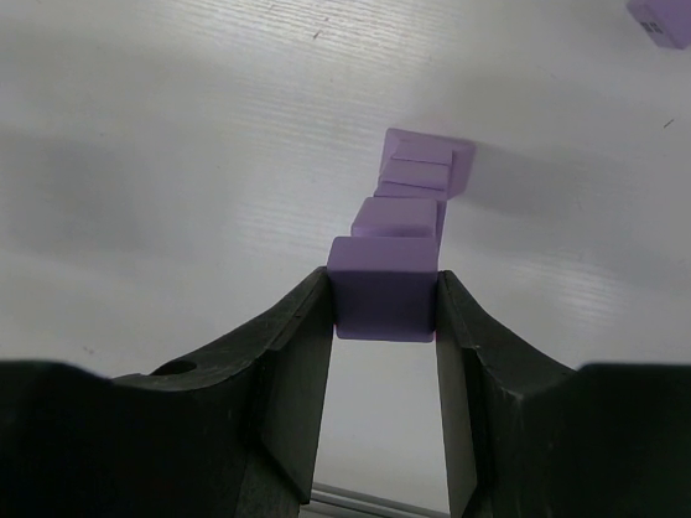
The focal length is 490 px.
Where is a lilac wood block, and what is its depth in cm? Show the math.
Location: (383, 217)
Edge pixels: (357, 216), (436, 218)
Size in the image = √((436 - 357)² + (218 - 216)²) = 79 px
Actual size ≈ 2.7 cm
Distance = focal length · actual size / size in the image = 490 · 2.7 / 79 = 16.7 cm
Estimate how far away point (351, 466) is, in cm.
39.2
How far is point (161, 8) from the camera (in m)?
0.276
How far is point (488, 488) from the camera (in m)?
0.064
